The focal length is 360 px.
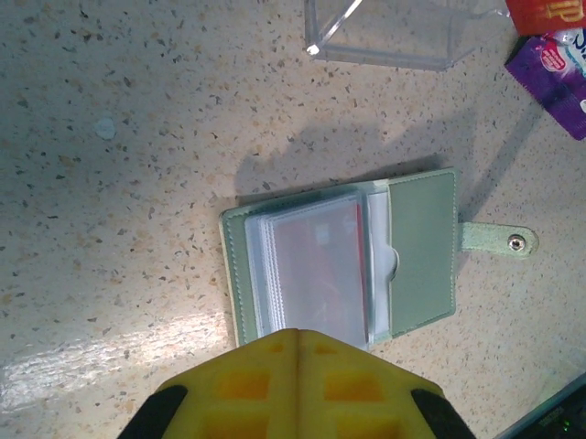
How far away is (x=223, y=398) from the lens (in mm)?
68

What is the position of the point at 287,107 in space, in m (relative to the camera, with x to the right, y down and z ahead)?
(-0.003, -0.054, 0.173)

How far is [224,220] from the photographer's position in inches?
6.17

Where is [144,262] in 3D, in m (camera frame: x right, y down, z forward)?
(-0.063, 0.019, 0.150)

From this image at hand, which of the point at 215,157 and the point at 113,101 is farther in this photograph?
the point at 215,157

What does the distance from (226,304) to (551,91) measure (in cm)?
29.4

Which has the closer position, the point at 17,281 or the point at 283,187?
the point at 17,281

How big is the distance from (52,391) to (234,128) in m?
0.132

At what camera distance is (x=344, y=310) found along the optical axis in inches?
7.66

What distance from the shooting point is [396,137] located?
213mm

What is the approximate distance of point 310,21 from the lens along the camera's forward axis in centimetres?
17.2

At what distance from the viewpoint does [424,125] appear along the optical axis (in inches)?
8.77

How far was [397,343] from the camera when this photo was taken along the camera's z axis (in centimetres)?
24.3

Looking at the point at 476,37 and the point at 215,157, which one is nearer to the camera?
the point at 215,157

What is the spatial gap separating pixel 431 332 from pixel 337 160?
0.154m

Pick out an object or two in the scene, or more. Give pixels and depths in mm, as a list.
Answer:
- flat grey-green folding card holder (421, 248): 225 mm

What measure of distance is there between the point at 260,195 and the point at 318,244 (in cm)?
3.8

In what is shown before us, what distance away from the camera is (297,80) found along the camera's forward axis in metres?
0.173
